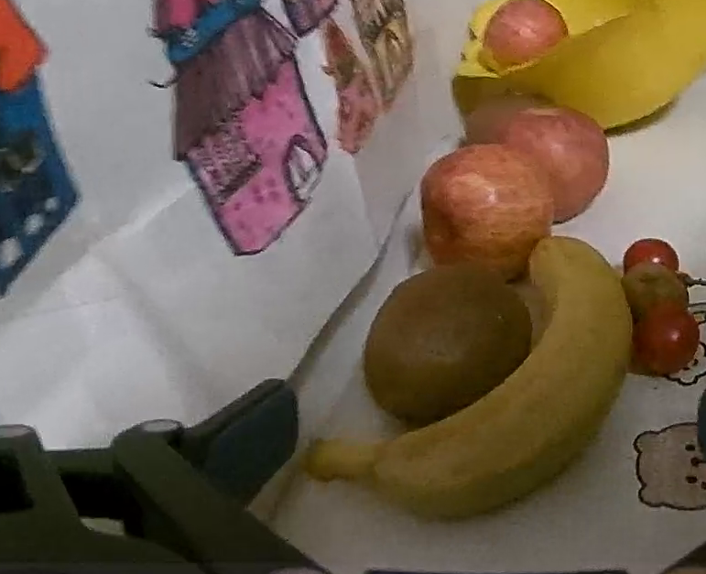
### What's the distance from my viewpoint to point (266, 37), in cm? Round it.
23 centimeters

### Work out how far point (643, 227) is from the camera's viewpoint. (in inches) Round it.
13 inches

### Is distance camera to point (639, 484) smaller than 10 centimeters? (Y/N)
N

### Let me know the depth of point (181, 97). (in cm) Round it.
20 centimeters

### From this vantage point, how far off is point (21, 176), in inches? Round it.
6 inches

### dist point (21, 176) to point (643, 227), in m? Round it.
0.29 meters

